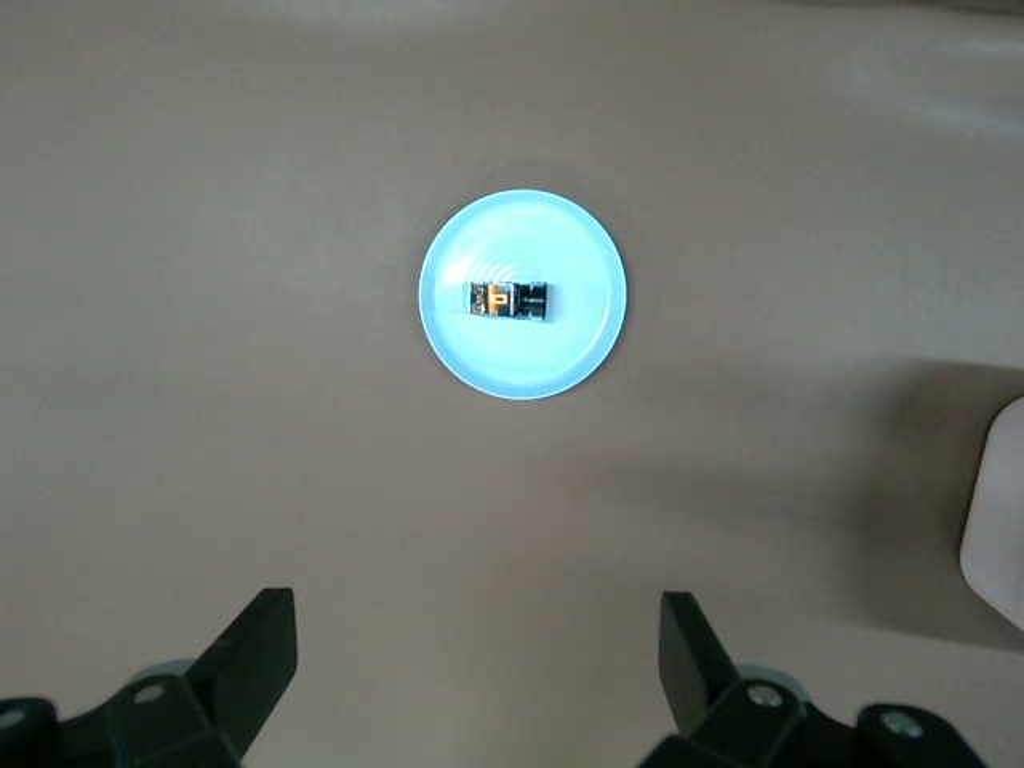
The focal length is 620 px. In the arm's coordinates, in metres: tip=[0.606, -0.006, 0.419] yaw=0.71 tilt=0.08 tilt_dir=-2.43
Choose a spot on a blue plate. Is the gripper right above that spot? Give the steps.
Blue plate: at (517, 236)
Where the gripper would land: (542, 416)
Error right in the image ~ -0.019 m
Error up in the image ~ 0.167 m
Image right, in the arm's axes = (cos(yaw), sin(yaw)) = (cos(0.71), sin(0.71)) = (0.758, 0.652)
Image up, in the arm's axes = (-sin(yaw), cos(yaw)) = (-0.652, 0.758)
Move = error right * image right + error up * image up = -0.019 * (0.758, 0.652) + 0.167 * (-0.652, 0.758) = (-0.123, 0.114) m
Target = tip + move = (0.606, -0.006) + (-0.123, 0.114) = (0.483, 0.108) m
Length of the move = sqrt((-0.123)**2 + 0.114**2) = 0.168 m
Lined up (within 0.02 m)? 0.168 >= 0.02, so no
